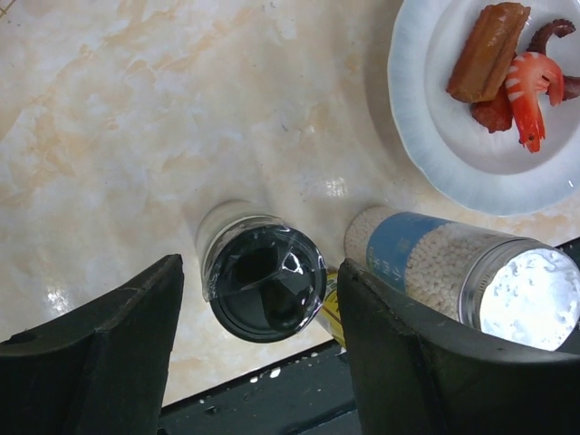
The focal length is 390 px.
Prompt: If you ran np.fliplr on the photo, which side would the blue-labelled jar located at (x=446, y=272) appear on, right or left?
Response: left

Prompt: Which should a helper touch first if told to work through the objects from right to left in this photo, the blue-labelled jar located at (x=446, y=272) or the black-lidded jar located at (x=264, y=283)?
Response: the blue-labelled jar

